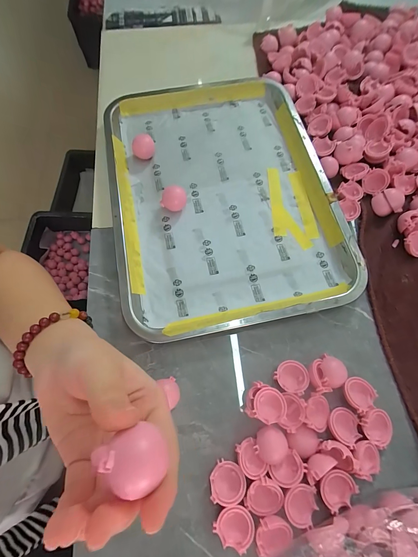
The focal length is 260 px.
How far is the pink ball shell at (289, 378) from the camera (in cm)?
25.7
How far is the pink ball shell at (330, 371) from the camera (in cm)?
25.6
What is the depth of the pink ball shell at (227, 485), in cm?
22.7
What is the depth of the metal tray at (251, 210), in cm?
32.9
